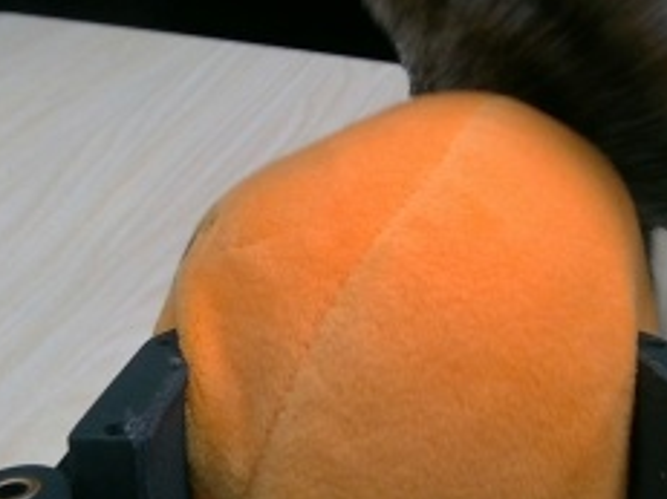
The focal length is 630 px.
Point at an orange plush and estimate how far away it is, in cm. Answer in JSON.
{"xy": [408, 310], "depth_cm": 7.6}
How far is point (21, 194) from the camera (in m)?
0.323
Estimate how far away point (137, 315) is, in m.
0.256
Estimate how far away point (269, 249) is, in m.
0.083
